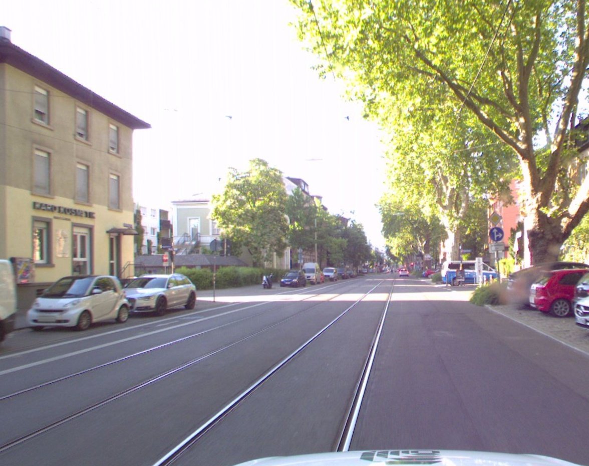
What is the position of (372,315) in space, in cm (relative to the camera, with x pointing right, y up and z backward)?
(260, -265, -1543)

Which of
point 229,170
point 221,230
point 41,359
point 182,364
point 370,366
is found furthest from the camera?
point 221,230

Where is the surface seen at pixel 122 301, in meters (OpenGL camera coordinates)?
(-5.27, -2.20, -16.97)

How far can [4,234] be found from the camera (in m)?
21.4

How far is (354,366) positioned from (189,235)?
186ft

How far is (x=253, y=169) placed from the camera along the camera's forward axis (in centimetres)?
5658

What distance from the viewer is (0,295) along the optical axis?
11965 mm

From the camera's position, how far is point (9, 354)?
38.2ft

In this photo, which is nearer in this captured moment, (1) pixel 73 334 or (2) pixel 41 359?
(2) pixel 41 359

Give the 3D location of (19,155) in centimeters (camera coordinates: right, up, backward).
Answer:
(-1052, 296, -2234)

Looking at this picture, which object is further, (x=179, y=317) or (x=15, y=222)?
(x=15, y=222)

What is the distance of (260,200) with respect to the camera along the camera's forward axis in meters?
60.6

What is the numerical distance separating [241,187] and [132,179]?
77.6 feet

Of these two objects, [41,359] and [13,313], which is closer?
[41,359]

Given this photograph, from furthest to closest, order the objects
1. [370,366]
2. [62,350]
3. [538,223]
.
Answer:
[538,223], [62,350], [370,366]

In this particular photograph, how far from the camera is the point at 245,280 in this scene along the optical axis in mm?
46735

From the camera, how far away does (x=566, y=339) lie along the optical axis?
897 centimetres

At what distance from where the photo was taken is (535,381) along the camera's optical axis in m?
5.95

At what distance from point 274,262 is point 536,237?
47378 mm

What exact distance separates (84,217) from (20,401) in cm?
2061

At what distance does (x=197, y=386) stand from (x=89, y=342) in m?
6.78

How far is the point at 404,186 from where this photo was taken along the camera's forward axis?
4802cm

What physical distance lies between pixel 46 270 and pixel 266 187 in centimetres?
3228
